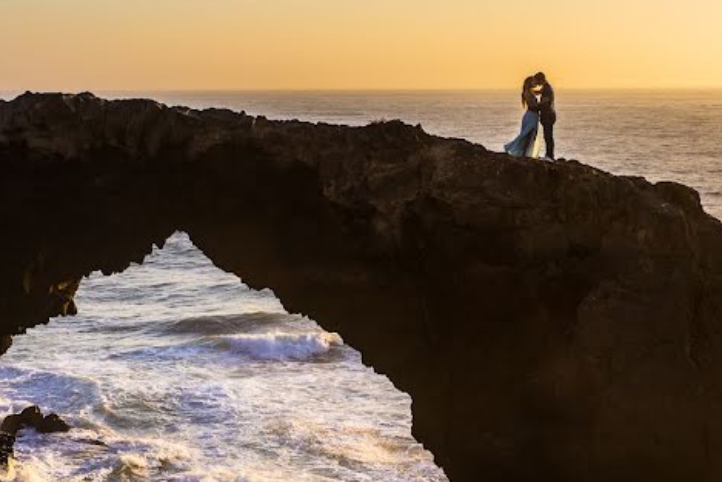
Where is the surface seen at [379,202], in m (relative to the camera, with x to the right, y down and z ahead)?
(0.27, -0.58, 16.46)

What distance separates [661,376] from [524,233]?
105 inches

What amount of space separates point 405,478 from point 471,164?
35.2 feet

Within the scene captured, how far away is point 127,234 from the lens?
18.1m

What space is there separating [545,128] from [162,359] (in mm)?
19893

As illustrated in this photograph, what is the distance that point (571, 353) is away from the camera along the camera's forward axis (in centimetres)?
1539

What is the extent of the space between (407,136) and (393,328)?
2970mm

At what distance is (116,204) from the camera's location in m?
17.6

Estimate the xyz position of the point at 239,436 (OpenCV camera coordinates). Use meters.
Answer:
(-3.02, 4.82, 27.69)

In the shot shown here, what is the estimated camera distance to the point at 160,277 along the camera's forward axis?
51133 mm

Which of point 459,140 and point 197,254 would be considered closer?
point 459,140

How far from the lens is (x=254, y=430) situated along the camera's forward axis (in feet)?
92.5

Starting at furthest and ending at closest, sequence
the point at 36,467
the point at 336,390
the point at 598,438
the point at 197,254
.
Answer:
the point at 197,254 > the point at 336,390 > the point at 36,467 > the point at 598,438

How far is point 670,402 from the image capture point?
15.1 meters

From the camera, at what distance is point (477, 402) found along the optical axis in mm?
16589

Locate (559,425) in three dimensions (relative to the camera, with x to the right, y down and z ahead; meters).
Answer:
(2.74, 2.54, 15.61)

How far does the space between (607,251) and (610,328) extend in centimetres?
111

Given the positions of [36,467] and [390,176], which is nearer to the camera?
[390,176]

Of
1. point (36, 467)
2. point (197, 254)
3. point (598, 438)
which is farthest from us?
point (197, 254)

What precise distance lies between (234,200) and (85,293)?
32048 millimetres

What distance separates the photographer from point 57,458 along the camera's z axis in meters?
25.7

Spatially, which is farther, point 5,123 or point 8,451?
point 8,451

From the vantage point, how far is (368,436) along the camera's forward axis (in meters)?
27.8
